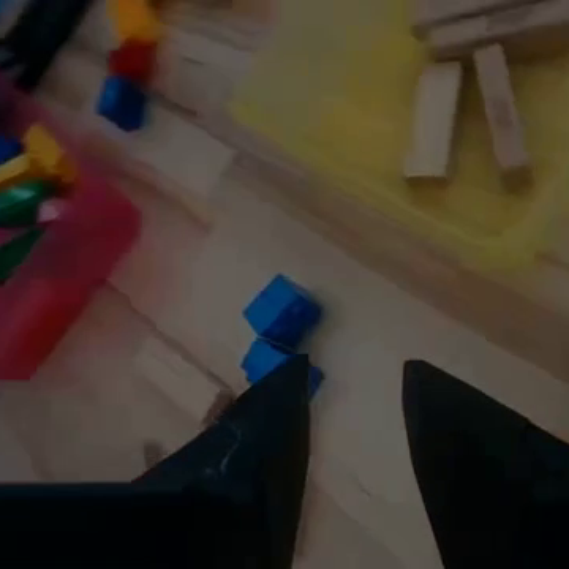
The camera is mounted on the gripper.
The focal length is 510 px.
| the small blue brick at (282, 313) width | 3.7 cm. |
| more remote of the yellow block at (138, 24) and the wooden Jenga block at (489, 56) | The yellow block. |
